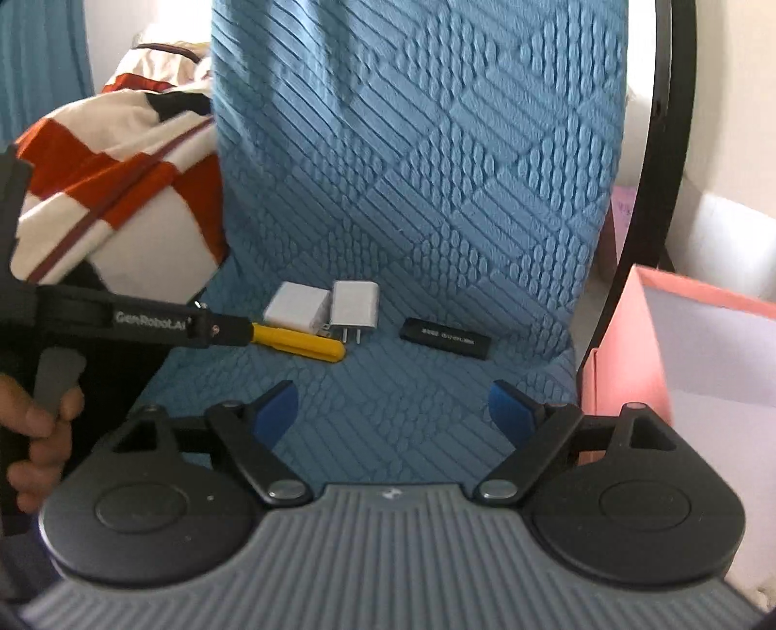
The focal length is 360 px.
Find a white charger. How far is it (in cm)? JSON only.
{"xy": [354, 298], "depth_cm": 33.4}
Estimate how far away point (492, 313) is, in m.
0.308
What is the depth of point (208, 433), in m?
0.079
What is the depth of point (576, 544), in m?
0.040
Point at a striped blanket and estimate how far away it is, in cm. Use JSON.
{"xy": [122, 200], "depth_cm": 25.9}
